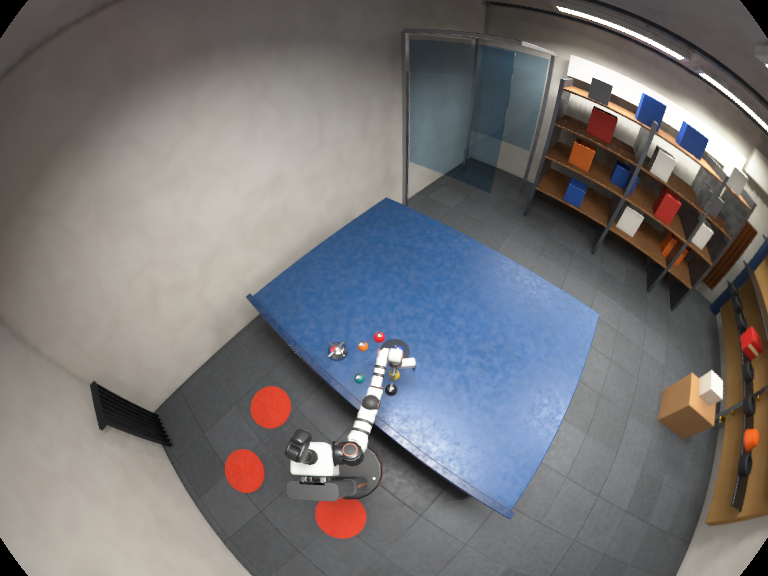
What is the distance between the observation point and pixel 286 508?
5.802 ft

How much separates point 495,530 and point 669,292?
463.8 cm

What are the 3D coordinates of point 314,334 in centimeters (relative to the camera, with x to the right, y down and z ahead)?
(-48.8, 32.6, 187.7)

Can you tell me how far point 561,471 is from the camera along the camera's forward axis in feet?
5.93

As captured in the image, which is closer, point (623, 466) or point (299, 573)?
point (299, 573)

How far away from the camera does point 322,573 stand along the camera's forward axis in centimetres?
138.6

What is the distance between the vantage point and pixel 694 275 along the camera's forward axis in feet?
7.39

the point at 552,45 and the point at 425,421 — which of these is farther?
the point at 552,45

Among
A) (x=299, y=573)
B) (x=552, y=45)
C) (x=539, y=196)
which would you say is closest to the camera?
(x=299, y=573)

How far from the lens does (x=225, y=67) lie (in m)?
1.33

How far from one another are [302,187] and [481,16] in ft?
14.29

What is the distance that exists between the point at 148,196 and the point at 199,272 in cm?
88.8

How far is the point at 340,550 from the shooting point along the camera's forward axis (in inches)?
60.74

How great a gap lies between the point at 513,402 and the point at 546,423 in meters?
0.28

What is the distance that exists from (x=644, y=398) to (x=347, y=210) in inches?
174.75

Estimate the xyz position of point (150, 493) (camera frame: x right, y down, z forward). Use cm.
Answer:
(-196.0, 172.5, 124.2)

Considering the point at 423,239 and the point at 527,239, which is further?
the point at 527,239

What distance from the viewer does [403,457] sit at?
6.815 feet

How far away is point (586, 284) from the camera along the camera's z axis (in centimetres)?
312.2

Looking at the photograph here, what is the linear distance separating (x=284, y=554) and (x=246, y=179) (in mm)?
3324

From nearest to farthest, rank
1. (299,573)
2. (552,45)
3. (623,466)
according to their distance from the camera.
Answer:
(299,573)
(623,466)
(552,45)

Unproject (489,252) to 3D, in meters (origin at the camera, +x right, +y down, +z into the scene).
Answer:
(0.931, -0.313, 2.304)

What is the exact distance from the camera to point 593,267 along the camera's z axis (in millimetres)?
3307
